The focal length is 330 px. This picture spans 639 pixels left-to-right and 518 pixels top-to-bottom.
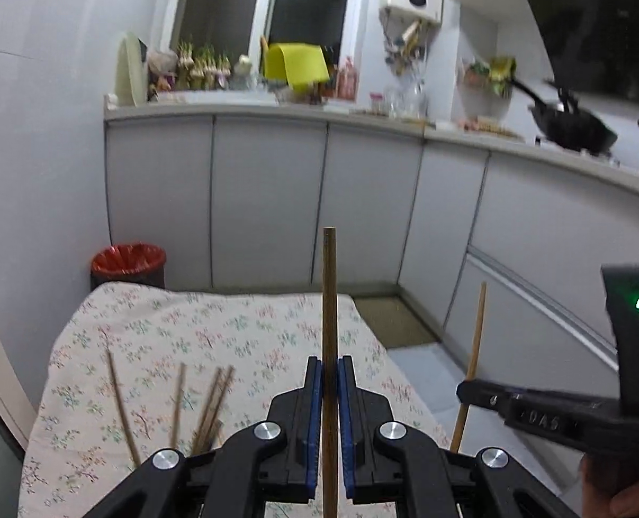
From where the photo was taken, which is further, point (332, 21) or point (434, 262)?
point (332, 21)

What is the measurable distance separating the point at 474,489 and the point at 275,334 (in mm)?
572

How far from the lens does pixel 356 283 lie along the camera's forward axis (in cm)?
139.4

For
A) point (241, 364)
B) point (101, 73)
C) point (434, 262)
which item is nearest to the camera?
point (241, 364)

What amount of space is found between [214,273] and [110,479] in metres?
0.967

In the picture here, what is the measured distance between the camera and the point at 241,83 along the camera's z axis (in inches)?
58.75

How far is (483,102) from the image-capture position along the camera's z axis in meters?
1.414

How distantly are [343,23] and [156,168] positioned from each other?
138.0cm

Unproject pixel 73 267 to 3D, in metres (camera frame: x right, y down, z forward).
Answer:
(-0.700, 0.007, 0.735)

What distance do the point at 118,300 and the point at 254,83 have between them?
137.8 cm

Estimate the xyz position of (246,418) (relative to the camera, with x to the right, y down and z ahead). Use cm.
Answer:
(-10.5, 22.4, 41.3)

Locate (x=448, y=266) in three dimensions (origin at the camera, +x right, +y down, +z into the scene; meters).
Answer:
(0.452, 0.020, 1.089)

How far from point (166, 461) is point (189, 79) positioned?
5.728ft

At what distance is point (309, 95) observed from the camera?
56.05 inches

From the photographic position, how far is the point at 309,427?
0.255 ft

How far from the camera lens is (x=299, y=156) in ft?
3.685

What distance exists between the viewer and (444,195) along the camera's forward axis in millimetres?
1106

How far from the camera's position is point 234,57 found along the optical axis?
1.448m

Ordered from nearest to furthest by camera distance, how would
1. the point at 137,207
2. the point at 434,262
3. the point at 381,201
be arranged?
the point at 137,207
the point at 434,262
the point at 381,201

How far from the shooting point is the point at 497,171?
842 millimetres

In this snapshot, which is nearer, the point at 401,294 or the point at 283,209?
the point at 283,209

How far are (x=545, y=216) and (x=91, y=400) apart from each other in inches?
40.53
